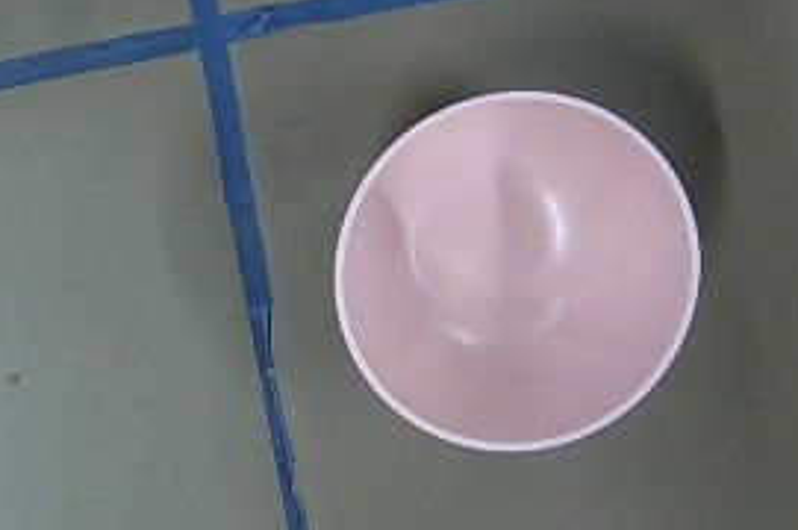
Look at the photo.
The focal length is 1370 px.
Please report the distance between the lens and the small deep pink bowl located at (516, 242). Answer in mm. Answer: Roughly 490 mm
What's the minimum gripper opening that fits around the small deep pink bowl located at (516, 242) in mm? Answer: Roughly 117 mm
